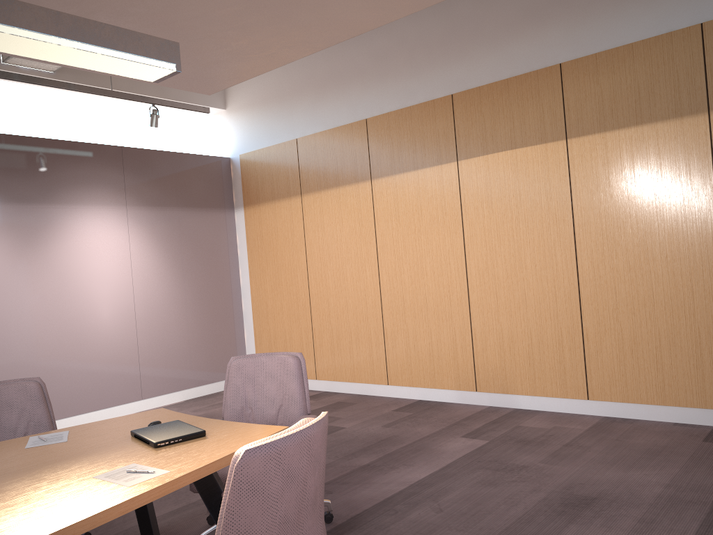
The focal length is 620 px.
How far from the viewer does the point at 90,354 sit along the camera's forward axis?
6640mm

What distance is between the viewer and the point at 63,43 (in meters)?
2.46

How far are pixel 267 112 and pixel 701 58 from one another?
4.86 meters

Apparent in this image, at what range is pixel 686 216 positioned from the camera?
4750 millimetres

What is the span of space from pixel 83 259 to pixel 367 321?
124 inches

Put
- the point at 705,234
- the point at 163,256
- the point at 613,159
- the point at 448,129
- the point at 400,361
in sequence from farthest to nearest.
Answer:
the point at 163,256 > the point at 400,361 > the point at 448,129 > the point at 613,159 > the point at 705,234

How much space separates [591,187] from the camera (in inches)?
205

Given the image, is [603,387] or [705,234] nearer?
[705,234]

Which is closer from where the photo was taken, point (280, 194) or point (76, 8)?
point (76, 8)

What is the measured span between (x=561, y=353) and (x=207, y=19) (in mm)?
3923

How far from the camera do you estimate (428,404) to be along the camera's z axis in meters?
6.22

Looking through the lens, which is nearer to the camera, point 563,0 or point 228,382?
point 228,382

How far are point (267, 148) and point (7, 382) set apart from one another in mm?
4857

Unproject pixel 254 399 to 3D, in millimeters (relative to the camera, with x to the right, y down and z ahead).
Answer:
(-601, 777, 3636)

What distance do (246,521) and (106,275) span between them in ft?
18.7

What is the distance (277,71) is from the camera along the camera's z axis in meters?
7.59

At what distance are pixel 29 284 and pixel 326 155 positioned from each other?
3.41m

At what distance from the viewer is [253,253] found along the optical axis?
26.4ft

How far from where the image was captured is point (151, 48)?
2.76 meters

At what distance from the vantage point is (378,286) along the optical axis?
22.1ft

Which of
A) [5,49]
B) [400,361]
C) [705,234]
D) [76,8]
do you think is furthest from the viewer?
[400,361]

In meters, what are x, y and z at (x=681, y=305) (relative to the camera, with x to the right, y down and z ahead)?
(2.53, 0.30, 4.81)

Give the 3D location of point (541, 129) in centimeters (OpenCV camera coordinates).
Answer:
(163, -122, 546)
